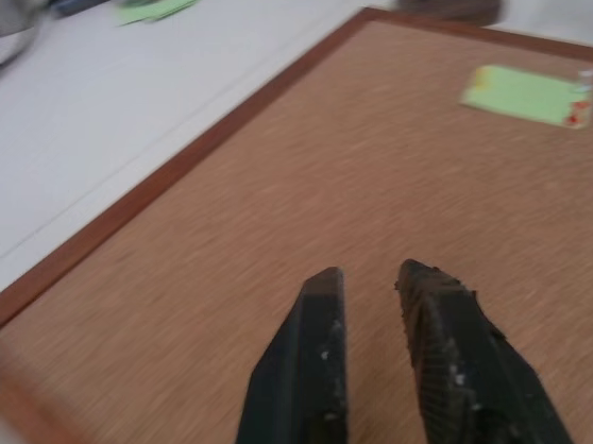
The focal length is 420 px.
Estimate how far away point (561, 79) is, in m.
0.287
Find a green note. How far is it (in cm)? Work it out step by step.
Location: (506, 91)
Endpoints: (471, 83), (591, 108)
Span in the image = sqrt((591 - 471)^2 + (108 - 83)^2) = 123 px
True span: about 7.8 cm
Depth = focal length * true span / span in the image = 420 * 7.8 / 123 = 26.6 cm
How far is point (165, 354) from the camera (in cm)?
17.6
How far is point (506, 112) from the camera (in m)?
0.268
